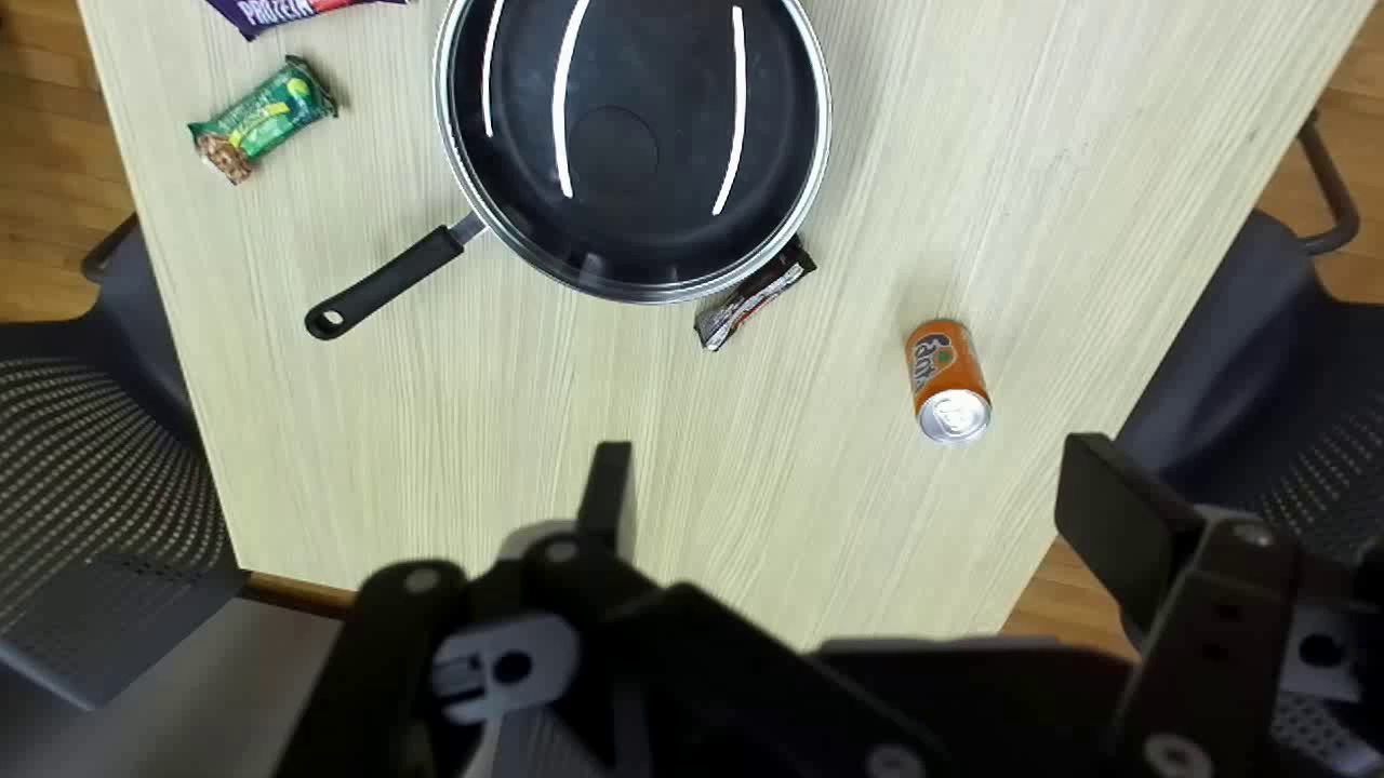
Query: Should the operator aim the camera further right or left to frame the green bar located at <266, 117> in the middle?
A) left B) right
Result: A
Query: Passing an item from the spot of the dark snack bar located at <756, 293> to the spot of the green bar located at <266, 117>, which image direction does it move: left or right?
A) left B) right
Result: A
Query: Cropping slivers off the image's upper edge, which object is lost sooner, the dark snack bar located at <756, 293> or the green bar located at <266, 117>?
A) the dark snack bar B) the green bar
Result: B
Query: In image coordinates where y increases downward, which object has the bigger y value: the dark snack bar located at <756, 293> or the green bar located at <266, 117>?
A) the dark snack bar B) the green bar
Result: A
